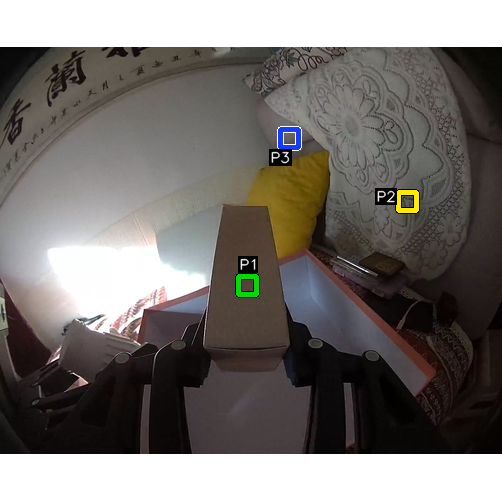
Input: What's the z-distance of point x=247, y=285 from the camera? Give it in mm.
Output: 100 millimetres.
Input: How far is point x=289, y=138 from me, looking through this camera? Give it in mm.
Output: 561 millimetres.
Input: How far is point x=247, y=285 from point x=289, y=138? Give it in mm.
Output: 649 millimetres.
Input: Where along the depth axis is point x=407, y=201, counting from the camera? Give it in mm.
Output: 261 millimetres.
